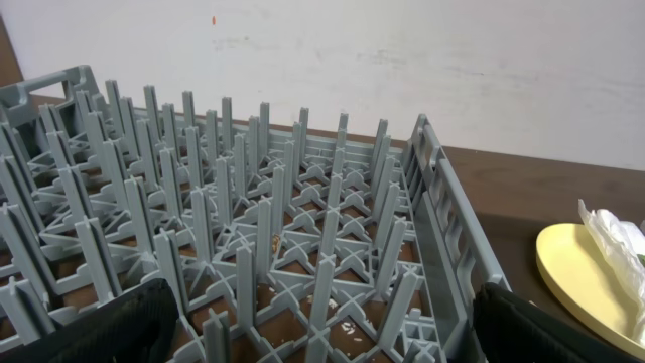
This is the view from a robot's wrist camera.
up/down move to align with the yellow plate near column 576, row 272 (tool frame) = down: 6.6 inches
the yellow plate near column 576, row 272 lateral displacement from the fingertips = right: 10.7 inches
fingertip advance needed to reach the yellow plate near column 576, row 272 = 7.9 inches
